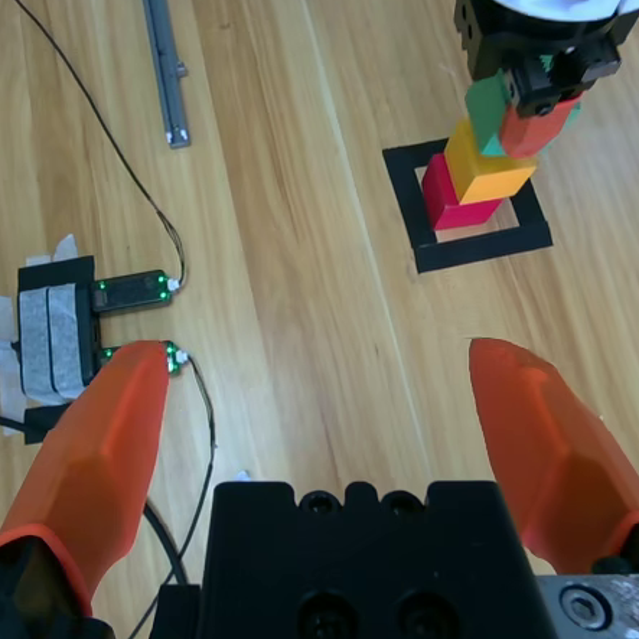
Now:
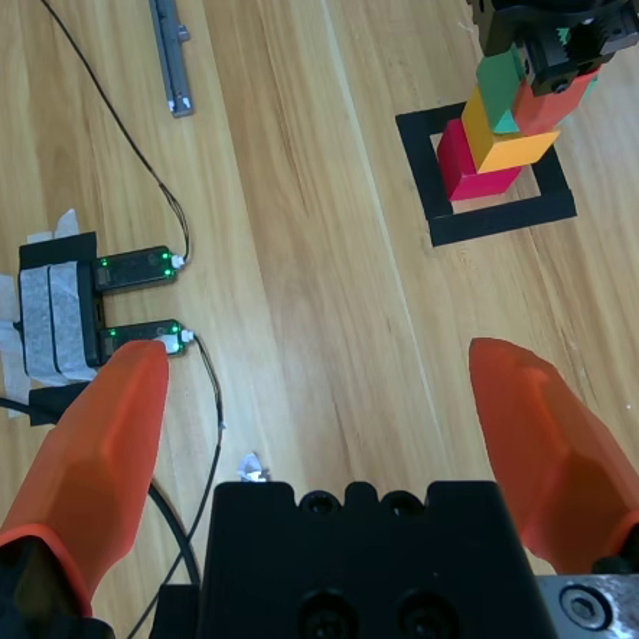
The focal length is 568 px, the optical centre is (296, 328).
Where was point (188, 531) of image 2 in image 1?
[180, 549]
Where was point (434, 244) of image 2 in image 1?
[420, 271]
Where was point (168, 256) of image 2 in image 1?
[163, 279]
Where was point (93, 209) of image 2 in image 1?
[91, 234]
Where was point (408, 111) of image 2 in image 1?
[394, 146]
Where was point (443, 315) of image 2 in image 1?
[428, 338]
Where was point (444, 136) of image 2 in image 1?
[428, 169]
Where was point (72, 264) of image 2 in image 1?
[71, 286]
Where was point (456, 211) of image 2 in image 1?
[440, 240]
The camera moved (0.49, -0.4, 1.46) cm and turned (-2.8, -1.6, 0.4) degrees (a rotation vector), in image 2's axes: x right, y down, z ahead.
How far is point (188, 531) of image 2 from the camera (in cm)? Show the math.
Same point in image 1: (180, 549)
Lens distortion: small
Corrected for the turn = (180, 549) rotated by (2.8, 1.6, -0.4) degrees = (200, 517)
Parallax in y = 517 - 531 = -14 px
Pixels from centre = 517 - 328 = 189 px
Depth = (focal length * move down - pixels from centre * move ahead) / parallax = (568 * (-0.4) - 189 * 1.46) / (-14) = (-227.2 - 275.94) / (-14) = -503.14 / (-14) = 35.9 cm
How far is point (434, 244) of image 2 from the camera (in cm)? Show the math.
Same point in image 1: (420, 271)
Lens distortion: small
Corrected for the turn = (420, 271) rotated by (2.8, 1.6, -0.4) degrees = (437, 241)
Parallax in x = 437 - 434 = 3 px, too small to triangulate
Depth by eye ~ 38.8 cm
